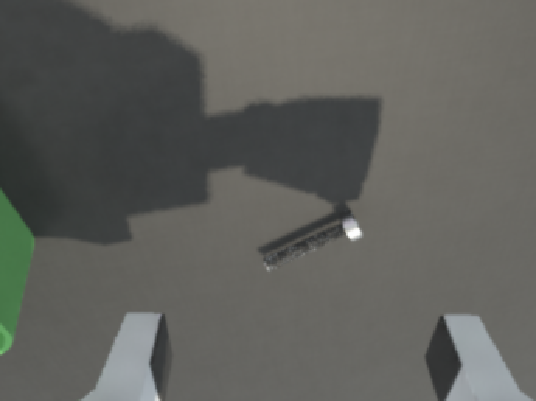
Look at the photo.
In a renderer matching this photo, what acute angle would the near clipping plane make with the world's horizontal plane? Around 45°.
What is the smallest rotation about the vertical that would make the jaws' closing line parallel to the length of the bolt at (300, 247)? Around 25°.
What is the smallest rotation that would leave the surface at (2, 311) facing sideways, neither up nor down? Around 1°.
